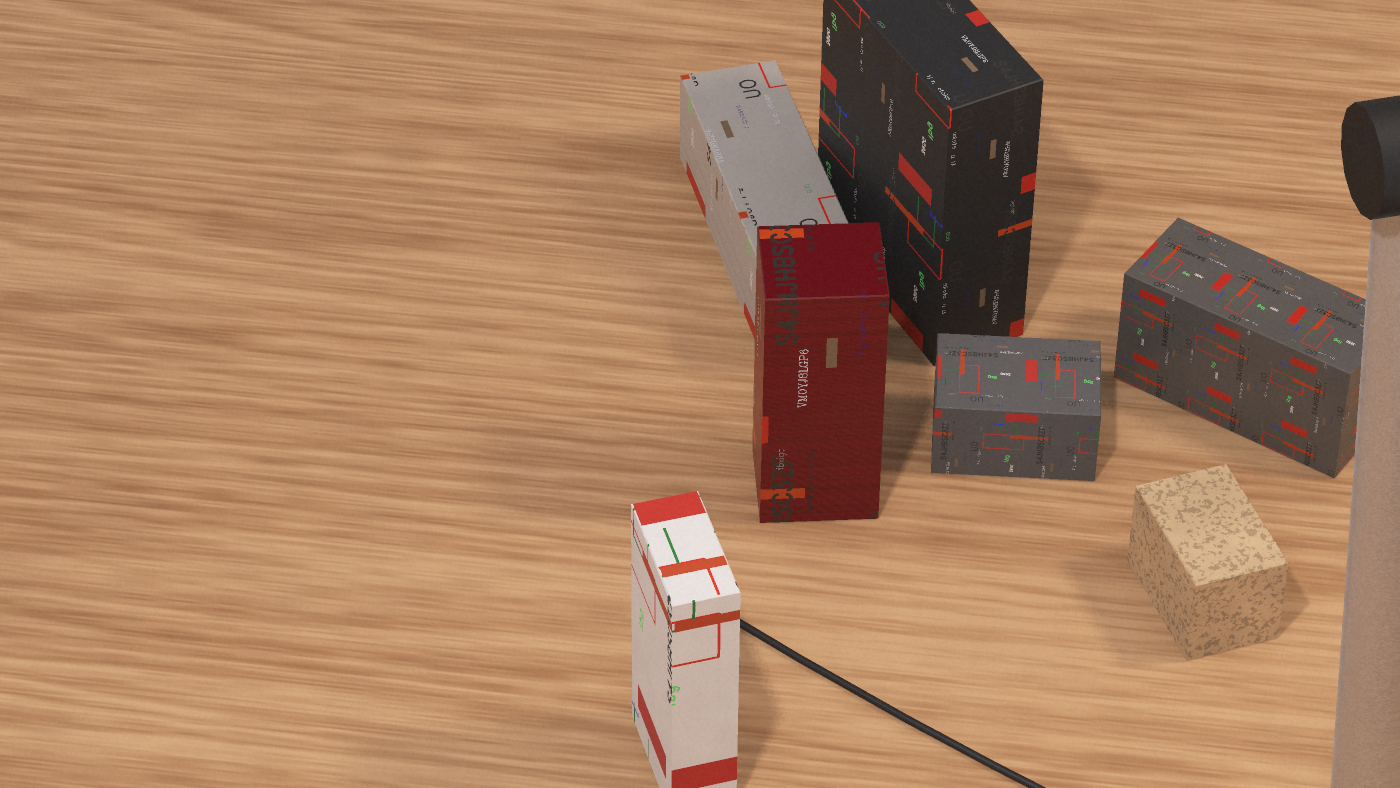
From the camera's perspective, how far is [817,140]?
2.78 m

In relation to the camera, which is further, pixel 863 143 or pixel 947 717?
pixel 863 143

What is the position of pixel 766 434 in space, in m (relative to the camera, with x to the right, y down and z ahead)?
(0.039, 0.024, 2.463)

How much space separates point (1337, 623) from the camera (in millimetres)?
2456

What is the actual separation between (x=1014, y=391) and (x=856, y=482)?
0.374 feet

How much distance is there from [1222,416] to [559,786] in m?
0.50

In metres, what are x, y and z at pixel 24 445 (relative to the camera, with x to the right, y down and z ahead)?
(-0.417, 0.032, 2.560)

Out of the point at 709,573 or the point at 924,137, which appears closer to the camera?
the point at 709,573

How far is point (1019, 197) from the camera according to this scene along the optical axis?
8.385ft

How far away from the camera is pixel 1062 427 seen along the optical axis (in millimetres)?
2513

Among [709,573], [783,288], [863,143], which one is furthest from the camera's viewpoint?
[863,143]

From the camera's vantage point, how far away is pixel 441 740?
93.81 inches

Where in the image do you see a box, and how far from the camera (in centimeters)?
(819, 371), 243.1 centimeters

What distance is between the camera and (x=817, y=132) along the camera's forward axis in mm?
2788

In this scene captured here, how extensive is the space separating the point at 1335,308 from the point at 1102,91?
350 millimetres

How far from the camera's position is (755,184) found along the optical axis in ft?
8.65

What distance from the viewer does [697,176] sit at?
272.1 cm

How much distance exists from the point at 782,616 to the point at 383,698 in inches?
9.53
